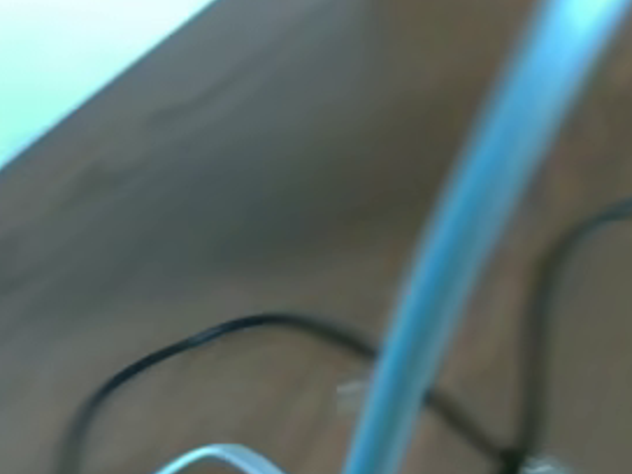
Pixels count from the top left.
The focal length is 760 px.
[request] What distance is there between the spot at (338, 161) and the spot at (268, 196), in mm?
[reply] 49
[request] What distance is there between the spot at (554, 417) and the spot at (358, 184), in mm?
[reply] 181
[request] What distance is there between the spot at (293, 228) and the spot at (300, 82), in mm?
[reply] 157
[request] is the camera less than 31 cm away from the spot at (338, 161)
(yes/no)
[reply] No.
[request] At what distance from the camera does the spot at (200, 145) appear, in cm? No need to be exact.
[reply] 49
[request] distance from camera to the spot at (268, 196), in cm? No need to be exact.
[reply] 44
